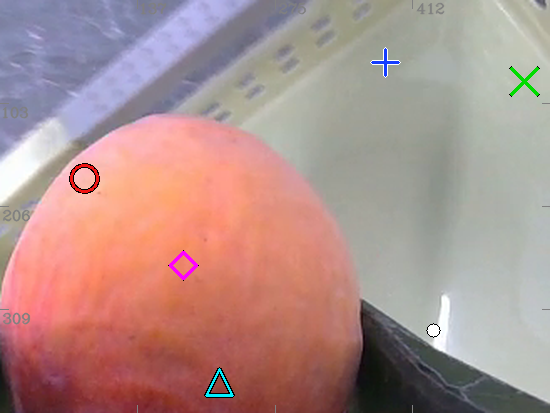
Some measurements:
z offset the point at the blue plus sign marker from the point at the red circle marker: 13.6 cm
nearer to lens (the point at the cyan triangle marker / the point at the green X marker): the point at the cyan triangle marker
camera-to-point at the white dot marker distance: 24.1 cm
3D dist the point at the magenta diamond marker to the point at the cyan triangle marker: 1.9 cm
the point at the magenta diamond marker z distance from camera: 10.3 cm
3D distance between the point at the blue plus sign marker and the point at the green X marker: 4.8 cm
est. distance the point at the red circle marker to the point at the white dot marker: 16.5 cm
